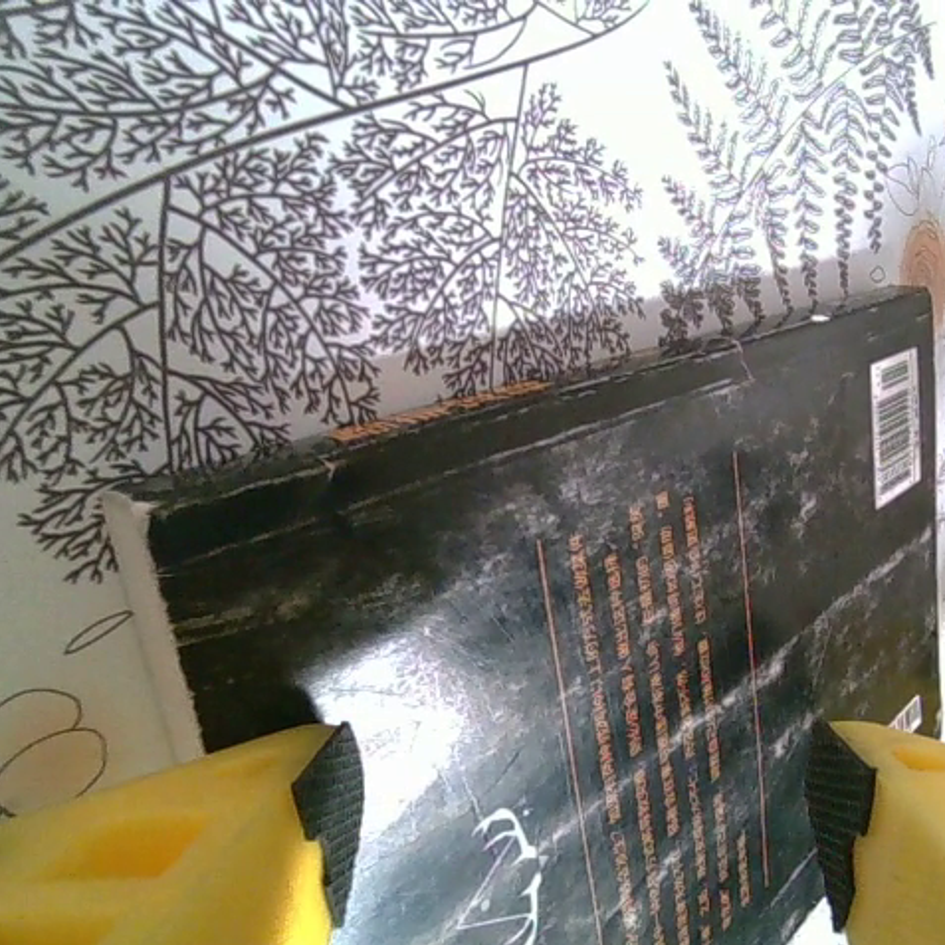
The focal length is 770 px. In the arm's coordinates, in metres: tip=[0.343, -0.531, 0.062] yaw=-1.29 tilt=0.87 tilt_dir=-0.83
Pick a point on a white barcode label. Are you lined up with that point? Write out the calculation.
White barcode label: at (894, 424)
Going straight down, the gripper lands at: (467, 709)
Offset right in the picture: about 0.141 m
Offset up in the picture: about 0.035 m
Picture right, in the arm's axes = (cos(yaw), sin(yaw)) = (cos(-1.29), sin(-1.29)) = (0.277, -0.961)
Picture up, in the arm's axes = (-sin(yaw), cos(yaw)) = (0.961, 0.277)
Move = offset right * picture right + offset up * picture up = 0.141 * (0.277, -0.961) + 0.035 * (0.961, 0.277) = (0.073, -0.126) m
New position = tip + move = (0.343, -0.531) + (0.073, -0.126) = (0.416, -0.657) m
Length of the move = sqrt(0.073^2 + (-0.126)^2) = 0.146 m
Lined up (within 0.02 m)? 0.146 >= 0.02, so no
